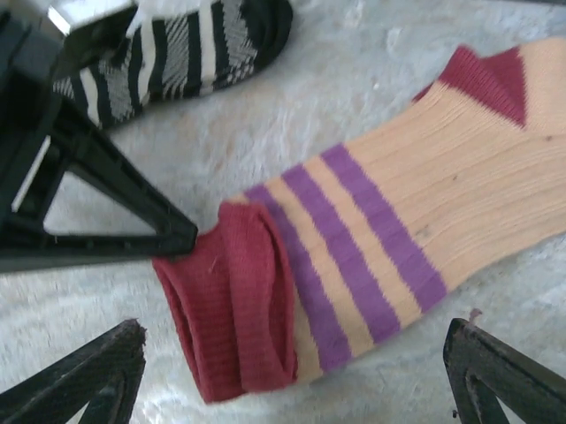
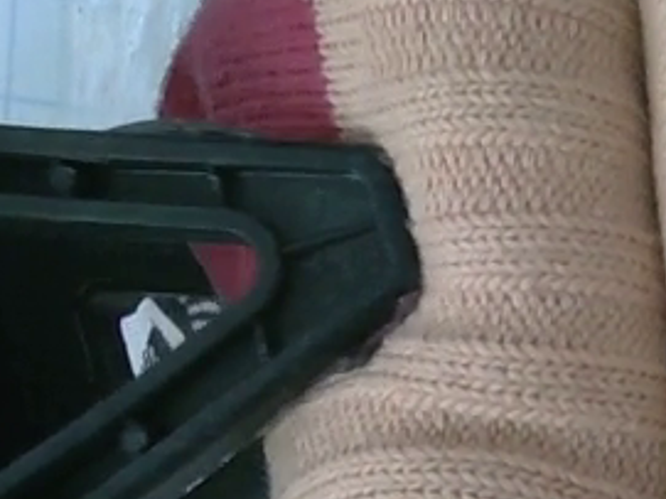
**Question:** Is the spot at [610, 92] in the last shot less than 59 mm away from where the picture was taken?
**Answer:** No

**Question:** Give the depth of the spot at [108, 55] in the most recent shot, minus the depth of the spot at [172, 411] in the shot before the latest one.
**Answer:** 314 mm

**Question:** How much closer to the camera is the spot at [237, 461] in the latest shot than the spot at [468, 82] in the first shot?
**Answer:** 29 mm

